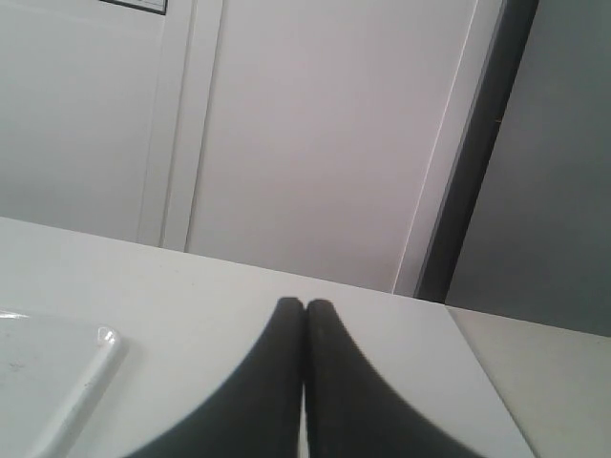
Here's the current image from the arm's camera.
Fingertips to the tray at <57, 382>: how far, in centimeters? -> around 39.4 centimeters
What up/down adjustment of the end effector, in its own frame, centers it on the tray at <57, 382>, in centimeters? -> down 22.2 centimeters
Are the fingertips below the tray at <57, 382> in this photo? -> no
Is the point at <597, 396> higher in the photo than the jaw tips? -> no
